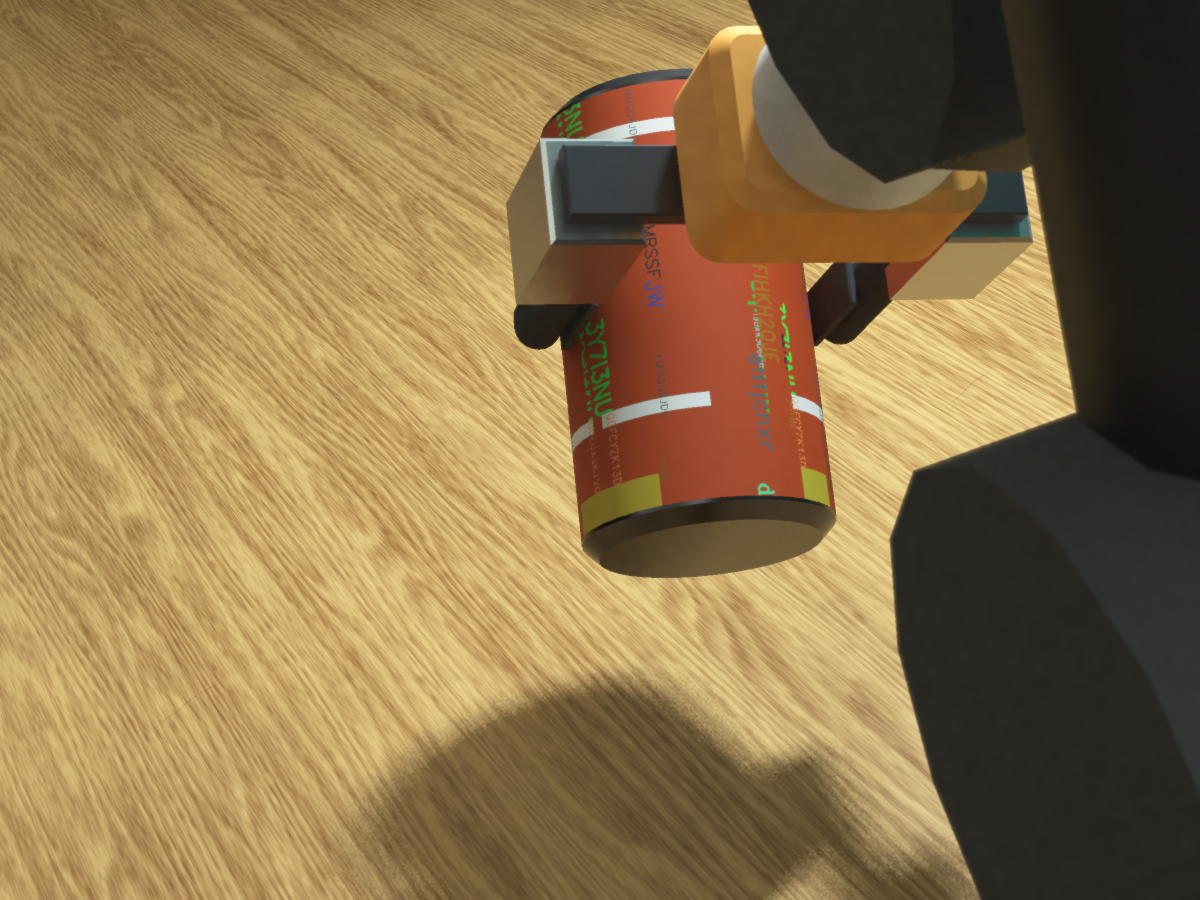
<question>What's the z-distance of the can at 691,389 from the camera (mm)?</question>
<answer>In this image, the depth of the can at 691,389 is roughly 612 mm.</answer>
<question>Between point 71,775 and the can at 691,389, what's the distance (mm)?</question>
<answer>The distance separating point 71,775 and the can at 691,389 is roughly 253 mm.</answer>
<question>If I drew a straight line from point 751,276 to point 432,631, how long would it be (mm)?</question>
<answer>The 3D distance between point 751,276 and point 432,631 comes to 204 mm.</answer>
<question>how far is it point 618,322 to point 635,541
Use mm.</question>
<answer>distance from point 618,322 to point 635,541 is roughly 56 mm</answer>
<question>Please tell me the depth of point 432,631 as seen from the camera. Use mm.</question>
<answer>The camera depth at point 432,631 is 777 mm.</answer>
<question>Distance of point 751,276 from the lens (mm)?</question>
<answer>Seen from the camera, point 751,276 lies at a depth of 625 mm.</answer>
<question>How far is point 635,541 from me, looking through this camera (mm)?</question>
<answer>The range from the camera to point 635,541 is 618 mm.</answer>
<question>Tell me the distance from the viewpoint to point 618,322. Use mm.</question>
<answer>In this image, the depth of point 618,322 is roughly 623 mm.</answer>
